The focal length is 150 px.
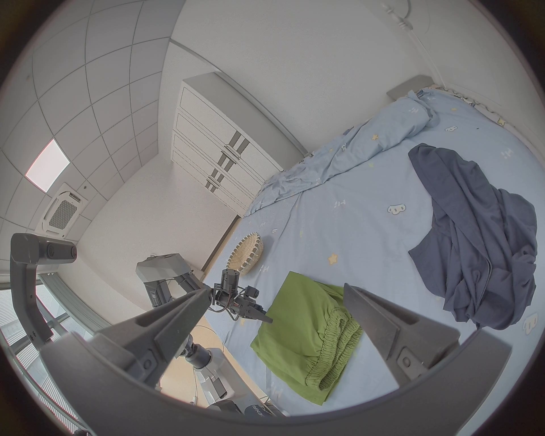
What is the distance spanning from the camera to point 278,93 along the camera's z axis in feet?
4.338

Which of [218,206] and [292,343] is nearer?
[292,343]

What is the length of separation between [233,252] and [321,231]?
0.583m

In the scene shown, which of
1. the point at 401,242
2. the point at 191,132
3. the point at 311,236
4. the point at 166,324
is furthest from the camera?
the point at 191,132

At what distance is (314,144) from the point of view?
1669 millimetres

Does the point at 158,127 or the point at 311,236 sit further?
the point at 158,127

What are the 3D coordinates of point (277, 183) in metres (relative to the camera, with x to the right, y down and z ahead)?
(0.045, -0.284, 1.186)

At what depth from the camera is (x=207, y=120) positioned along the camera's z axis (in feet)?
4.484

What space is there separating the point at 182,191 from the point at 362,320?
4208 millimetres

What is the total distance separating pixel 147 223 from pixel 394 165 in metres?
4.235

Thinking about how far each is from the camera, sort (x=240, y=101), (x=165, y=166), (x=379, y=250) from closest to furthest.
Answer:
(x=379, y=250) → (x=240, y=101) → (x=165, y=166)

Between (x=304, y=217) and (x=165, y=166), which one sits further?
(x=165, y=166)

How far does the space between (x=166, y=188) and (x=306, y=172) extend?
3.789m

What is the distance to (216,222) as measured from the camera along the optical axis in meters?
3.818

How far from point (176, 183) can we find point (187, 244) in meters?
1.597

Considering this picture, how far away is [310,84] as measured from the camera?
1.127 m

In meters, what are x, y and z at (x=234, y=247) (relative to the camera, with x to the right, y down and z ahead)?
(-0.319, 0.240, 1.204)

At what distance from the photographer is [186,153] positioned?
1.970 metres

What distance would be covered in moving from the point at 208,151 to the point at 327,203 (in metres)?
1.779

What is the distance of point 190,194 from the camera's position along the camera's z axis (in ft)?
11.604

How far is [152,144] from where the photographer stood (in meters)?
2.687

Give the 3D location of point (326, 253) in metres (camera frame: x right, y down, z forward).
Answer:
(0.174, 0.111, 0.448)

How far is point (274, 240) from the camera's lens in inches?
29.91
